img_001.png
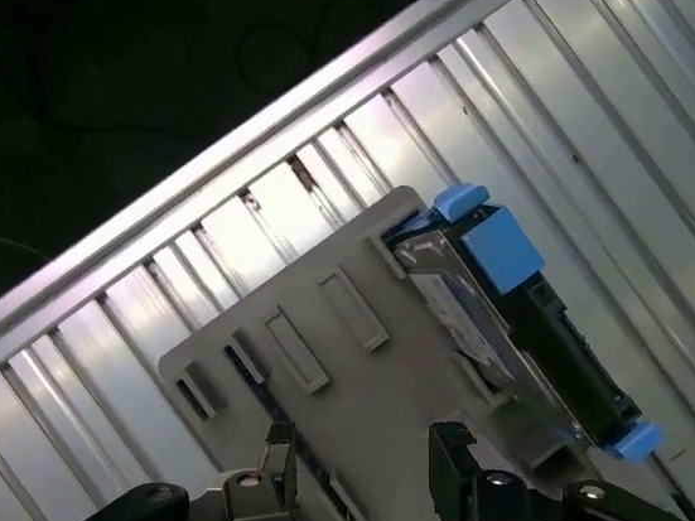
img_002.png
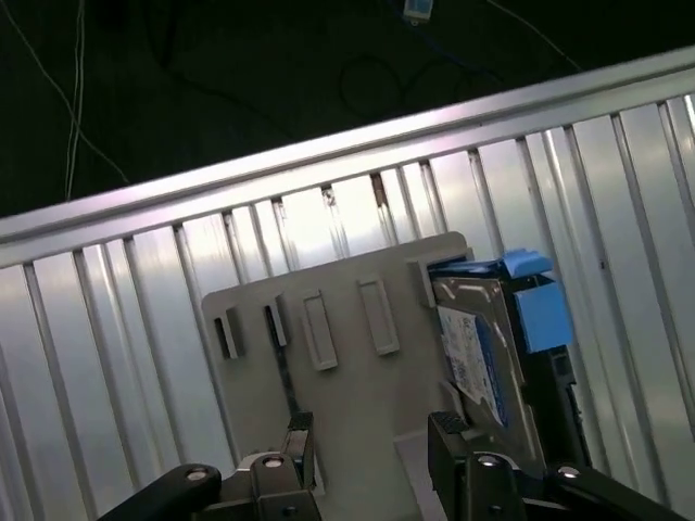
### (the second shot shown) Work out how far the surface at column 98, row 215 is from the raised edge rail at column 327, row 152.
18.5 cm.

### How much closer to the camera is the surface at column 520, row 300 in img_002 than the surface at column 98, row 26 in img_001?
94.7 cm.

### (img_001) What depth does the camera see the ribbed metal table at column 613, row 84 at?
34.5 cm.

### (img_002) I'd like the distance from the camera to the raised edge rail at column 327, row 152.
33.2 cm.

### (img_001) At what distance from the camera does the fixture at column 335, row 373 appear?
32.5 cm.

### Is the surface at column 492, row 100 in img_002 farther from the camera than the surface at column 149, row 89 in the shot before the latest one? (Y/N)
N.

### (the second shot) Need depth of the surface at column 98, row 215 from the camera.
33.3 cm.

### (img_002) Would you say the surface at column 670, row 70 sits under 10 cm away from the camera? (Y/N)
N.

